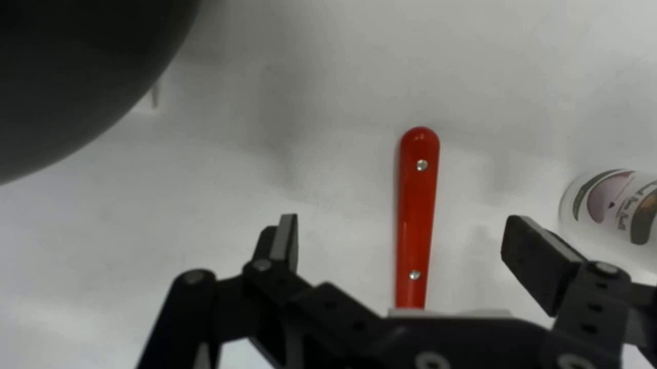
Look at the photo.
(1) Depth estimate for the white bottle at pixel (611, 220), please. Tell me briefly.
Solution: Close to 14.6 cm.
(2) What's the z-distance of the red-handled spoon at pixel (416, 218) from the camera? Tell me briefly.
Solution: Close to 17.4 cm.
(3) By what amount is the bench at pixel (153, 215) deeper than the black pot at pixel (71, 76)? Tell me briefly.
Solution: Approximately 8.5 cm.
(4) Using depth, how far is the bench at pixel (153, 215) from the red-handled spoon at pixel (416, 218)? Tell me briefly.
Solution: approx 12.8 cm
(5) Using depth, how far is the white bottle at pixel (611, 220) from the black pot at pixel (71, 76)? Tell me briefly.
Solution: Somewhere around 18.9 cm.
